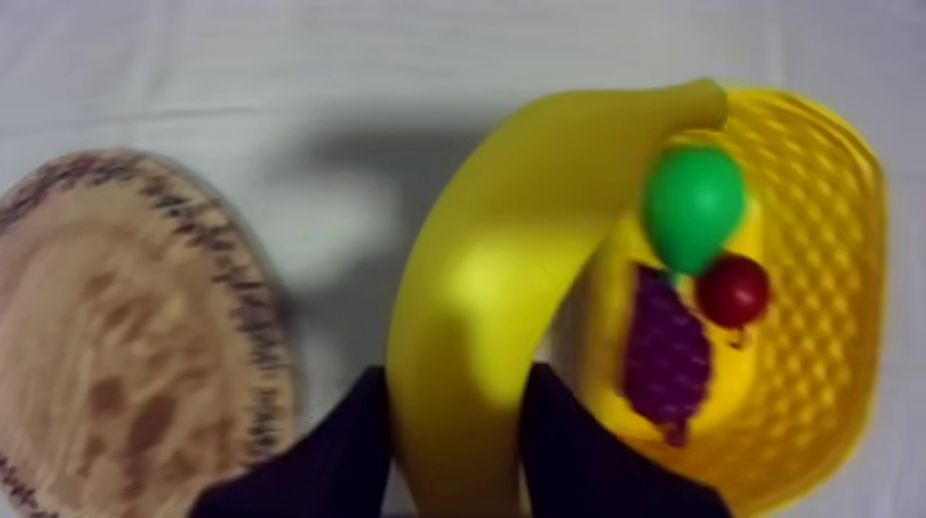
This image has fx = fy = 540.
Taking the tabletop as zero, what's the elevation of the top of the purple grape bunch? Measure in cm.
4.9

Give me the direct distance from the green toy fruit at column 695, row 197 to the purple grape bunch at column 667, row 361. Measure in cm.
9.1

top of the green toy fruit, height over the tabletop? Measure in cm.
6.1

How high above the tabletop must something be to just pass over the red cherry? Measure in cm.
4.1

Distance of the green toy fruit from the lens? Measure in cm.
27.2

